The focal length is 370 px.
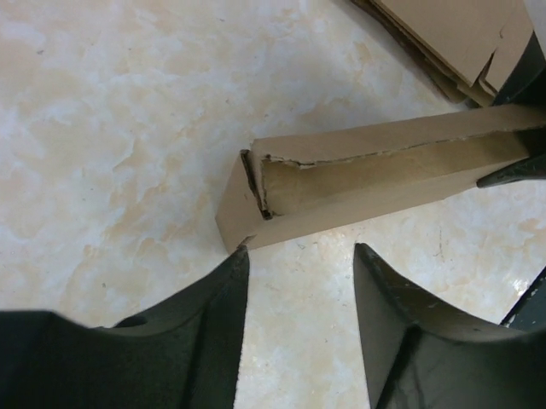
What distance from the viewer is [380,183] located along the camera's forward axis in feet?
0.530

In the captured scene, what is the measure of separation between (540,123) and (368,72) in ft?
0.560

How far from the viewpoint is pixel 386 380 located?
8.7 centimetres

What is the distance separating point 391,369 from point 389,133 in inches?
4.32

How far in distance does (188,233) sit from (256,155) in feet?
0.449

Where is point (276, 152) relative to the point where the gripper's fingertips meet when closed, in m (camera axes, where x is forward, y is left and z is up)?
(0.000, 0.011, 0.040)

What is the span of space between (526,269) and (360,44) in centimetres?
27.0

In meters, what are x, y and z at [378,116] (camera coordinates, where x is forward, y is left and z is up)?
(0.322, -0.094, 0.079)

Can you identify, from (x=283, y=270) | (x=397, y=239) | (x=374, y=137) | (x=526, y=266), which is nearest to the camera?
(x=374, y=137)

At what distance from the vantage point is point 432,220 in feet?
1.055

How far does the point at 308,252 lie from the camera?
0.953ft

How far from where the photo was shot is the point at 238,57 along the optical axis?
0.976ft

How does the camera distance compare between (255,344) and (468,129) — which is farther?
(255,344)

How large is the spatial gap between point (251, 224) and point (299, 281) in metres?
0.123

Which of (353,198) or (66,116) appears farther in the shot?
(66,116)

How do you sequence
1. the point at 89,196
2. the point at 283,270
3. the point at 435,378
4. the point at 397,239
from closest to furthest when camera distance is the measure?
the point at 435,378
the point at 89,196
the point at 283,270
the point at 397,239

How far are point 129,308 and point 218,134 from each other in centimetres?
13.9

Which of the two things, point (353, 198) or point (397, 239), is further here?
point (397, 239)

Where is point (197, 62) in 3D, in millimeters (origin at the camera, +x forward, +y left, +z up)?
(289, 58, 110)

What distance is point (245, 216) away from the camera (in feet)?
0.608

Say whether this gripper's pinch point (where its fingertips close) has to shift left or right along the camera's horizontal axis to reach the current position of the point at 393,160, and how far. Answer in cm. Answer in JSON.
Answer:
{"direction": "right", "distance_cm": 4.2}

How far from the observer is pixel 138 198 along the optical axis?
0.874 feet

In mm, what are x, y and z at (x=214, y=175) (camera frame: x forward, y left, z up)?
(281, 43, 22)

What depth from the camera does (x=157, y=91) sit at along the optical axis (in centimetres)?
27.9

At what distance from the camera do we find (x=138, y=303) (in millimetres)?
257

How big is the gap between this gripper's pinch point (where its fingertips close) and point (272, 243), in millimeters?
130

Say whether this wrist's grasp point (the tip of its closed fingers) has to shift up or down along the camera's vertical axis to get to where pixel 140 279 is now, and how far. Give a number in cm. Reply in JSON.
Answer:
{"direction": "down", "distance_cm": 3.2}
